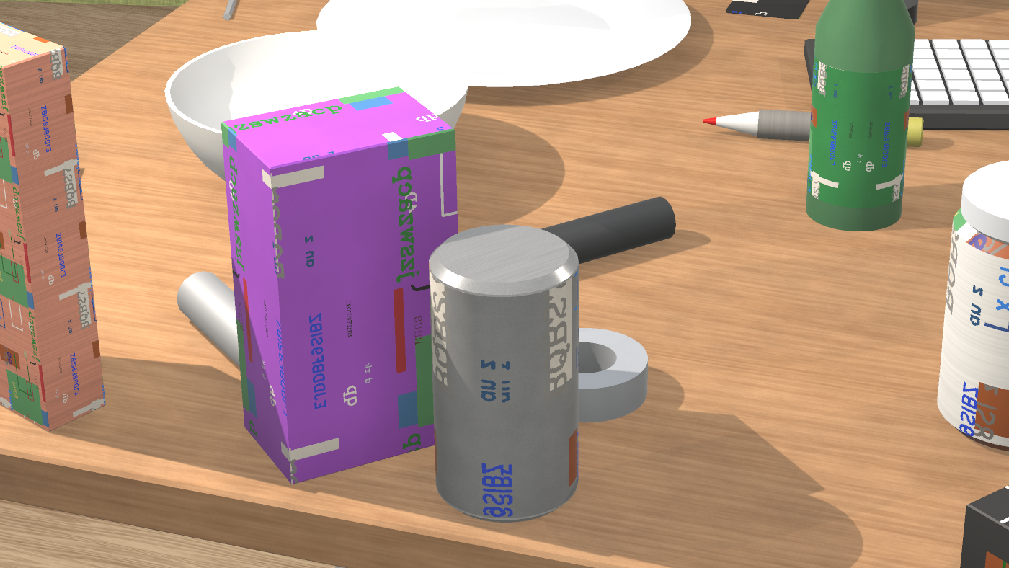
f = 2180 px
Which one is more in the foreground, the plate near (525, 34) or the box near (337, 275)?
box
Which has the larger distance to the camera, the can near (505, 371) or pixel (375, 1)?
pixel (375, 1)
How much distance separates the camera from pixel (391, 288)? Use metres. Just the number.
1.00
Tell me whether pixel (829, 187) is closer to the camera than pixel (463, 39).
Yes
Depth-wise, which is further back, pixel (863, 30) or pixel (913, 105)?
pixel (913, 105)
